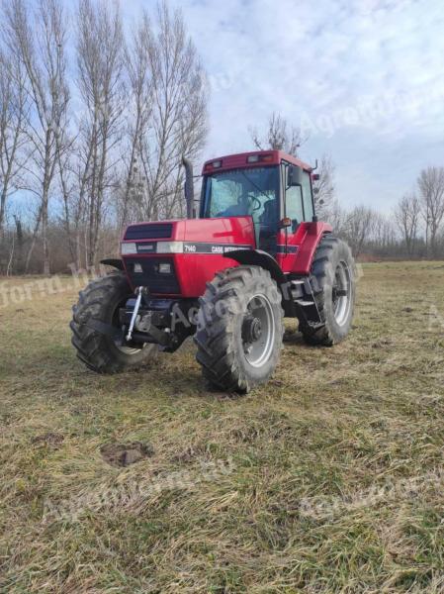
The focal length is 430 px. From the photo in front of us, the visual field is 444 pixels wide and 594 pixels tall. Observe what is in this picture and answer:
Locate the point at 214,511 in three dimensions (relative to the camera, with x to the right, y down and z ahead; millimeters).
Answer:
(-41, 1102, 2207)

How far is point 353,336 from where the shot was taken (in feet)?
20.2

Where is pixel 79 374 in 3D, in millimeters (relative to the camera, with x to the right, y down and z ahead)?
(-1560, 851, 4699)

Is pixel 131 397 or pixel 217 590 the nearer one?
pixel 217 590

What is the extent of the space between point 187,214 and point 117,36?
19.1 metres

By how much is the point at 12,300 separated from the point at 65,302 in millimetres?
2182

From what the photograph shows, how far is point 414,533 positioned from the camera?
2.03 metres

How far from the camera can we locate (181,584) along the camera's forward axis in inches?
69.7

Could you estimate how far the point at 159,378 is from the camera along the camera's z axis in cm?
447

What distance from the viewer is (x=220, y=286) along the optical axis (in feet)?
12.1

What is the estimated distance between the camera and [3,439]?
3.07 m

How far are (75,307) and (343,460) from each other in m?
3.08

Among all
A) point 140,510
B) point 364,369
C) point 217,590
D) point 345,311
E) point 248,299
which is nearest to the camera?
point 217,590

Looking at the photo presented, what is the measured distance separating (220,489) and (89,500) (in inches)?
28.3

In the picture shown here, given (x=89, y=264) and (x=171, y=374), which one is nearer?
(x=171, y=374)

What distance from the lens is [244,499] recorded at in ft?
7.53

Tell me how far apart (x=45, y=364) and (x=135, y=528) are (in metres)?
3.54

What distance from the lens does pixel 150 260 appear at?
13.5 ft

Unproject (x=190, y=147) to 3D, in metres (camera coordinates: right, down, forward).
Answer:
(-1.65, -7.81, 22.36)

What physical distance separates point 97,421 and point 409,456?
2.27 metres

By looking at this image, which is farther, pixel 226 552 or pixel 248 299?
pixel 248 299

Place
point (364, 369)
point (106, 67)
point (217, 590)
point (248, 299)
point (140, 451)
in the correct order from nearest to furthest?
point (217, 590)
point (140, 451)
point (248, 299)
point (364, 369)
point (106, 67)

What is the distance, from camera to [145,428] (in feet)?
10.6
